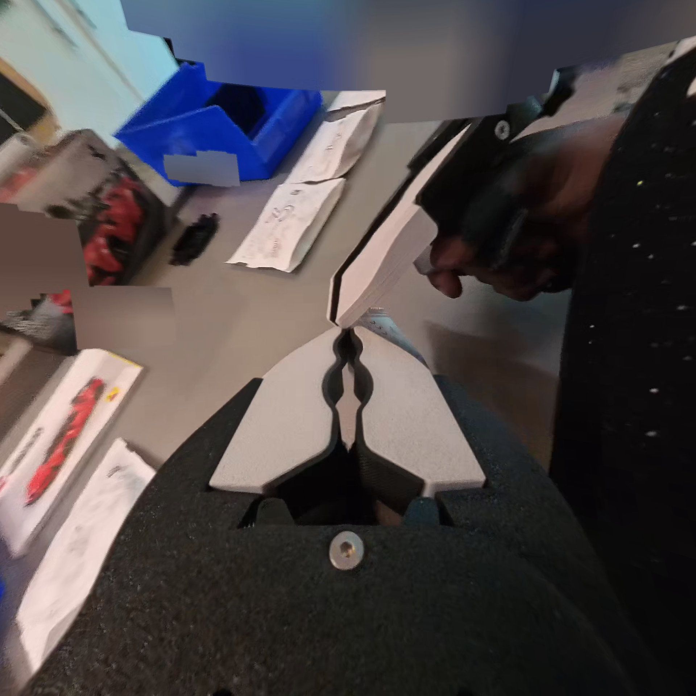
Need depth of the surface at (678, 679) from the camera. Give it in mm.
=> 93
Determine the additional camera distance of the surface at (29, 339) over the surface at (51, 689). Give it in mm.
=> 323
What is the direct line distance between the grey table seen at (233, 320) and the blue bin seen at (226, 124)? Give it in mm.
=> 251
From where this photo was taken, how far away is the surface at (592, 433)? Give it in mm.
=> 122
Is the grey table seen at (233, 320) at less than 200 millimeters from the camera? Write 1 for yes and 0 for no.
=> 0
closer to camera: the surface at (517, 645) or the blue bin seen at (226, 124)?
=> surface at (517, 645)
